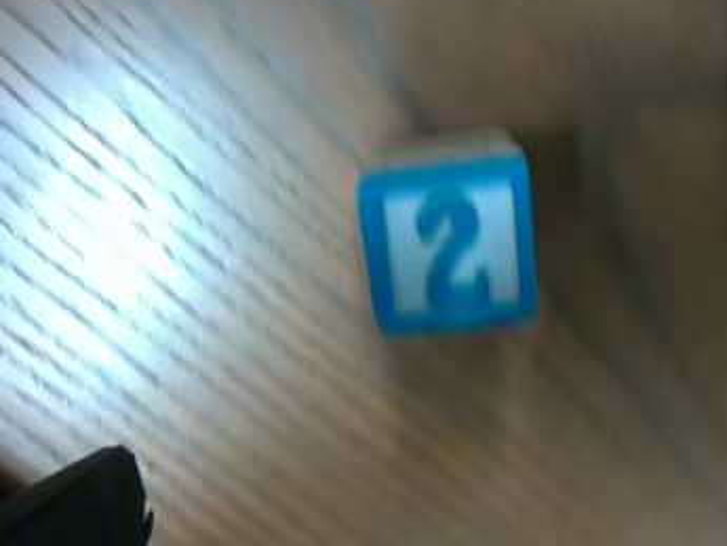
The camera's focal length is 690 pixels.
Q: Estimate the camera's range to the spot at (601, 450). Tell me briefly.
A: In this image, the depth of the spot at (601, 450) is roughly 17cm.
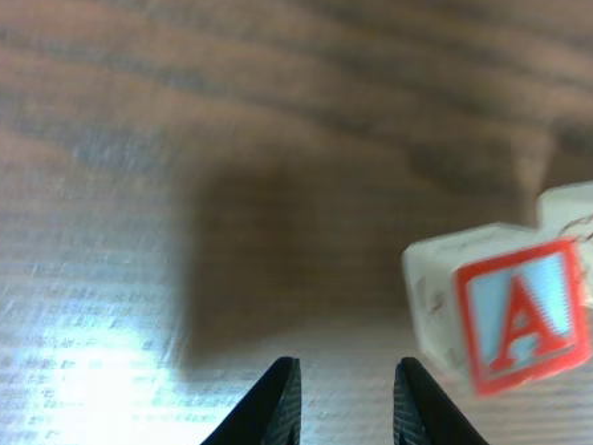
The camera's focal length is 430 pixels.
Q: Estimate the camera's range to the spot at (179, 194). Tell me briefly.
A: In this image, the depth of the spot at (179, 194) is roughly 11cm.
